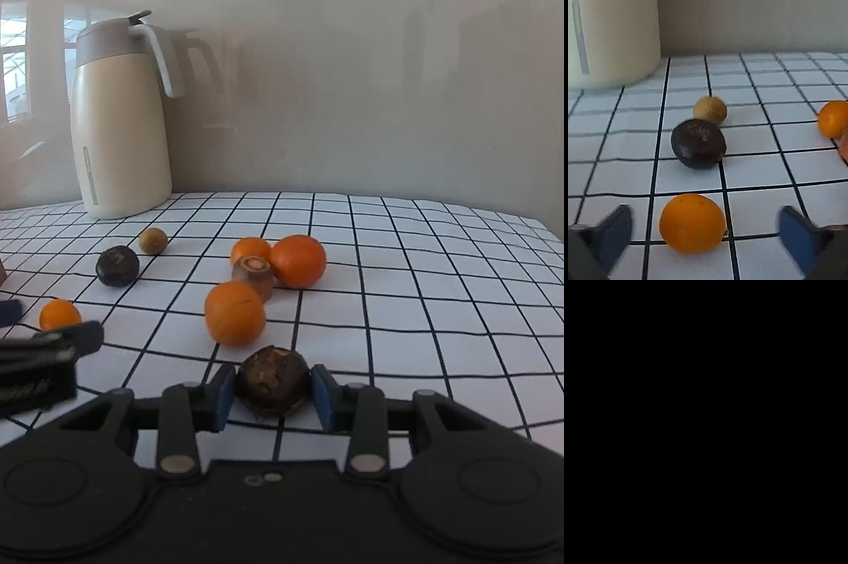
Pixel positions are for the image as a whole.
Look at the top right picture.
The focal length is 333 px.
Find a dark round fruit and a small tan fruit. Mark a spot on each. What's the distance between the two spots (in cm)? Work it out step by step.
Dark round fruit: at (698, 143), depth ≈ 22.9 cm
Small tan fruit: at (710, 109), depth ≈ 27.2 cm
Difference in the image plane ≈ 2.7 cm
Depth difference = 27.2 − 22.9 = 4.3 cm
Total distance = √(difference in the image plane² + depth difference²) = √(2.7² + 4.3²) = 5.1 cm
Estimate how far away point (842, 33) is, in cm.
45.9
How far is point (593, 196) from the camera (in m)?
0.214
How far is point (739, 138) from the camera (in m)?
0.270
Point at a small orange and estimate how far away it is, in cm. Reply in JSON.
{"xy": [692, 222], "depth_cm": 16.1}
